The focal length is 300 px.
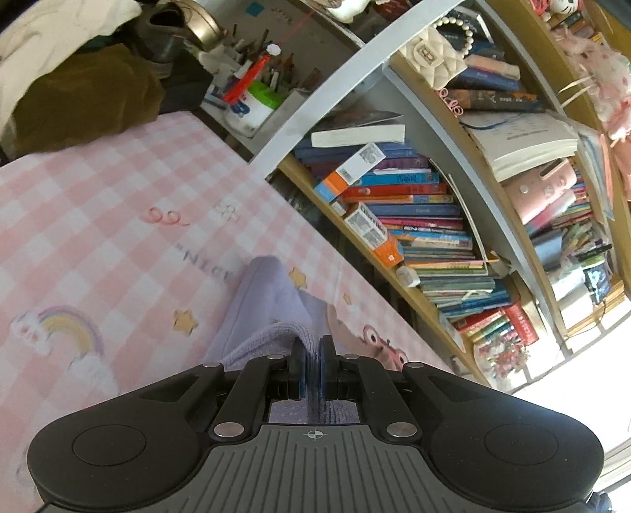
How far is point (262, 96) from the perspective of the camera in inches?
19.18

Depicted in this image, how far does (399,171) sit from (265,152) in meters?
0.259

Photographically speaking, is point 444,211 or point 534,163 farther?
point 444,211

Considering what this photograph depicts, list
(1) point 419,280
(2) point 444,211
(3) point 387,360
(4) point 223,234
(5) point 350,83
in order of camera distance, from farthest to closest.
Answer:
(1) point 419,280
(2) point 444,211
(3) point 387,360
(5) point 350,83
(4) point 223,234

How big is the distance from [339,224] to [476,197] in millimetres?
421

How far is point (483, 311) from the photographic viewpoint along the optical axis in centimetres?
68.0

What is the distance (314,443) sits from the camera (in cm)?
5.5

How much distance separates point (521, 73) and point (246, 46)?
619mm

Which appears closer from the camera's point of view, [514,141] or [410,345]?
[514,141]

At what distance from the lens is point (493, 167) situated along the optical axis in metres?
0.404

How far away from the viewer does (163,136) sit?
1.196 feet

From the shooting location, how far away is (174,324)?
24.2 cm

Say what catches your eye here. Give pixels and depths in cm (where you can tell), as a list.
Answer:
- lilac hem [272, 334]
- pen pot [256, 103]: 49.0 cm

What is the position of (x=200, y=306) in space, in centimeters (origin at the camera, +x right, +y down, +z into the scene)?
(-11.4, 3.3, 27.5)

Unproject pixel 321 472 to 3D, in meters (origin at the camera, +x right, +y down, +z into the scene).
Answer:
(0.001, 0.038, 0.047)

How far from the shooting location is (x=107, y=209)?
0.791 feet

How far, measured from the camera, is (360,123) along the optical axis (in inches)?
17.66

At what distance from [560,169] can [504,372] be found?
0.601 metres
